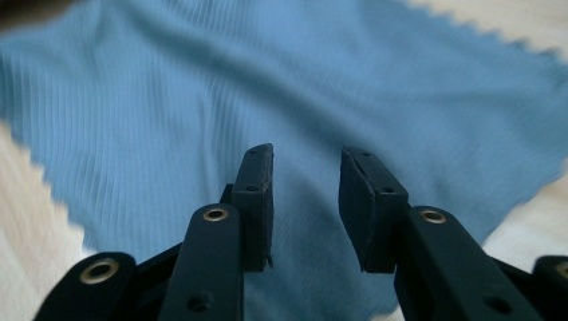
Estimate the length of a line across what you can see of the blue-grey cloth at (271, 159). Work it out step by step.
Real size ≈ 24.1 cm
Edge pixels: (32, 159), (561, 159)
Size in pixels = 561 − 32 = 529 px
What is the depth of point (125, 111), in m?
0.15
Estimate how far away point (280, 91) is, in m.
0.14
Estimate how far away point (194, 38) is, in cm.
16.1
